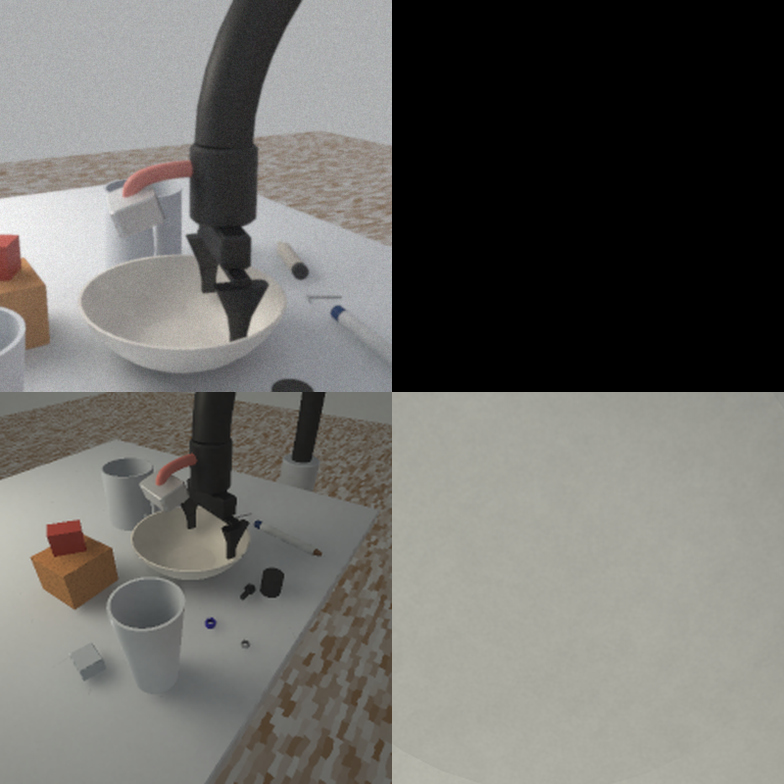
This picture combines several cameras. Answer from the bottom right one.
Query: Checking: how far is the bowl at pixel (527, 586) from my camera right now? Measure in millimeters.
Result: 120 mm
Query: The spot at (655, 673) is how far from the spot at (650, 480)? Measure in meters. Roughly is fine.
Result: 0.03 m
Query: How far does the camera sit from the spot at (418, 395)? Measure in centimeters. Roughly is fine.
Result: 11 cm
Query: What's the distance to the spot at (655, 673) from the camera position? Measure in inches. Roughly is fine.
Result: 5 in
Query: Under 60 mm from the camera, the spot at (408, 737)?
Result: no
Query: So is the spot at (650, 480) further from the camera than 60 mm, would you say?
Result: yes
